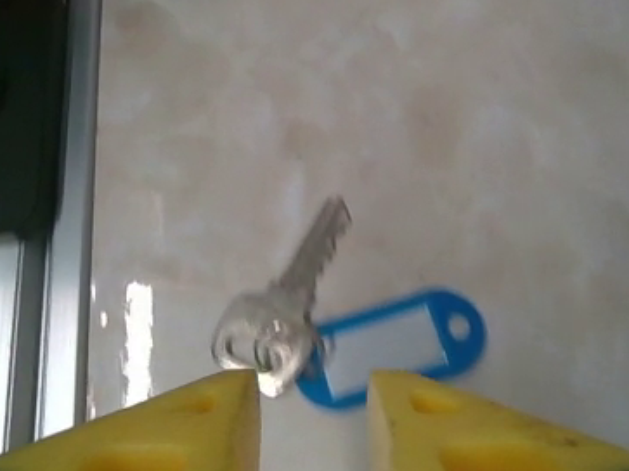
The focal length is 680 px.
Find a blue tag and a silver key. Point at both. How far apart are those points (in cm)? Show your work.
Blue tag: pixel (427, 333), depth: about 17.2 cm
Silver key: pixel (265, 333), depth: about 17.6 cm
Difference in the image plane: about 4.1 cm
Depth difference = 17.6 - 17.2 = 0.4 cm
Straight-line distance = sqrt(difference in the image plane^2 + depth difference^2) = sqrt(4.1^2 + 0.4^2) = 4.1 cm
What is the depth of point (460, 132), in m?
0.192
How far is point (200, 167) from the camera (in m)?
0.195
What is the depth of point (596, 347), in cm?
16.9
